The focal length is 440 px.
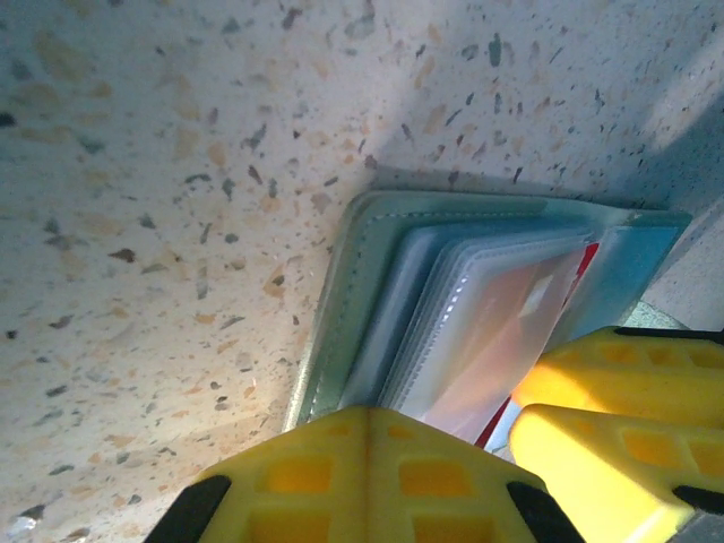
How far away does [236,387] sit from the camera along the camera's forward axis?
7.8 centimetres

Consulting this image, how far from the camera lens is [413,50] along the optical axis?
0.062m

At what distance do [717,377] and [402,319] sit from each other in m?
0.100

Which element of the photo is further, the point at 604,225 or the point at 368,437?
the point at 604,225

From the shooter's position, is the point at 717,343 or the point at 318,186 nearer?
the point at 318,186

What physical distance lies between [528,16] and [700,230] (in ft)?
0.639

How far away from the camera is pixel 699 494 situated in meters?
0.086

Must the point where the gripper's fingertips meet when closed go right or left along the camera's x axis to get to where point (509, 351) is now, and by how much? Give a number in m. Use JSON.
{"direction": "right", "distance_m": 0.036}

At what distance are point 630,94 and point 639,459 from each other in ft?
0.276

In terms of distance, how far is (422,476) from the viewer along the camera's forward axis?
71mm

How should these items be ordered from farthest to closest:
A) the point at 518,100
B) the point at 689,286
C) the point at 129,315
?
1. the point at 689,286
2. the point at 518,100
3. the point at 129,315

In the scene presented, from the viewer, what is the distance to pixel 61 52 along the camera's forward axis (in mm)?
40

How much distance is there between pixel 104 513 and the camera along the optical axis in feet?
0.245

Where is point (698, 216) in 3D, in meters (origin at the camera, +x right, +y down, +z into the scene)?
(0.150, -0.024, 0.194)

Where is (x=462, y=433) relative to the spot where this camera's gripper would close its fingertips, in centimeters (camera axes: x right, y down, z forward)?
(2.7, 1.1, 3.0)

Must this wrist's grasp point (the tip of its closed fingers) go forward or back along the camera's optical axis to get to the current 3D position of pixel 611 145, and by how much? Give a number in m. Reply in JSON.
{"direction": "forward", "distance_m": 0.019}

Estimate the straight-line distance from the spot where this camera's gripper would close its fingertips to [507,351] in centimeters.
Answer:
4.0

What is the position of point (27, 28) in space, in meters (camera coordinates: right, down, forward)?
(-0.029, -0.021, 0.038)

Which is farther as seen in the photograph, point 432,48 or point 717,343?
point 717,343

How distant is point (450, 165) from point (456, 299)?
0.080 feet

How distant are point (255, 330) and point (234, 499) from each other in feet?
0.083

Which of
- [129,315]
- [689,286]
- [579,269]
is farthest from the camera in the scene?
[689,286]

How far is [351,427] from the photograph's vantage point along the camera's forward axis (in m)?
0.080

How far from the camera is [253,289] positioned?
0.223 feet

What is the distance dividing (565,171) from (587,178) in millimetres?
13

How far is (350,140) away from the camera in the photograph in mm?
64

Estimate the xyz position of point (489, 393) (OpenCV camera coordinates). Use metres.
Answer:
(0.034, 0.033, 0.118)
